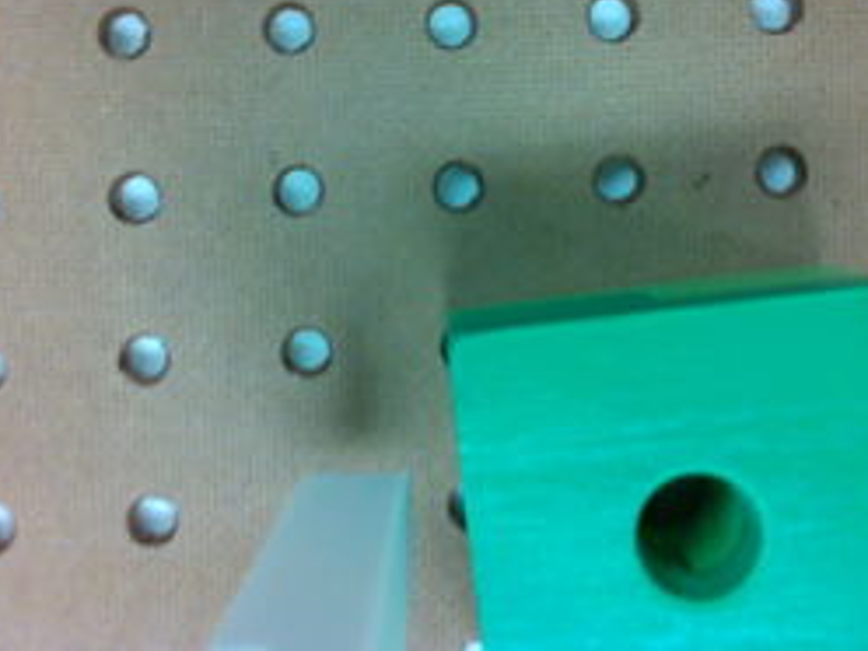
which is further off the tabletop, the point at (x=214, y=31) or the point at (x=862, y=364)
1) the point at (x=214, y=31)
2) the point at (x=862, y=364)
2) the point at (x=862, y=364)

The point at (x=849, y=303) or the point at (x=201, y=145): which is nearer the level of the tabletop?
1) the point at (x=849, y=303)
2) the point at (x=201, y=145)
2) the point at (x=201, y=145)

